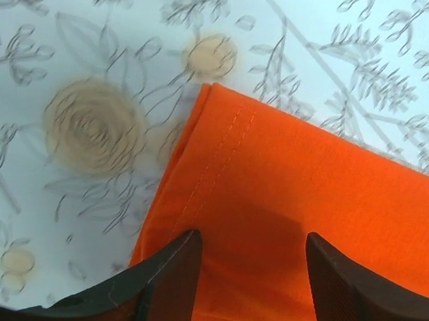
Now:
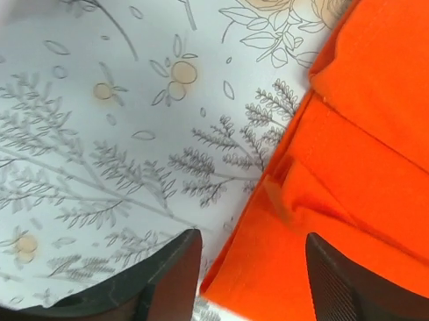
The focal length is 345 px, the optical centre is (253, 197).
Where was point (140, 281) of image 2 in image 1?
on the gripper
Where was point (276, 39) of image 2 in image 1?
[122, 205]
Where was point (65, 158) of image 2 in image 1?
out of view
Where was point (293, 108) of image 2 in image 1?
hidden
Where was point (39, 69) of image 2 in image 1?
out of view
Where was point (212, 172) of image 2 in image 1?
out of view
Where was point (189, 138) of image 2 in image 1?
out of view
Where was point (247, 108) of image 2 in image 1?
hidden
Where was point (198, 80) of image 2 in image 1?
[37, 266]
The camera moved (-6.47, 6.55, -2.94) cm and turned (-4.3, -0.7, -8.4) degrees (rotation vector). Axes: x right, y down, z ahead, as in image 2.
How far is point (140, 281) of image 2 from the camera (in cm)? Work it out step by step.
In image 1: it moves with the camera, so can't triangulate
Depth ≈ 8.8 cm
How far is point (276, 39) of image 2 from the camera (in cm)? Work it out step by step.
In image 1: (122, 205)
Lens distortion: small
Corrected for the turn = (122, 205) rotated by (4.3, 0.7, 8.4) degrees = (129, 160)
Disparity in x = 129 - 276 = -147 px
Pixels from centre = 129 - 253 = -124 px
Depth = (focal length · move right - pixels from centre · move ahead) / disparity = (345 · (-6.47) - (-124) · (-2.94)) / (-147) = (-2232.15 - 364.56) / (-147) = -2596.71 / (-147) = 17.7 cm
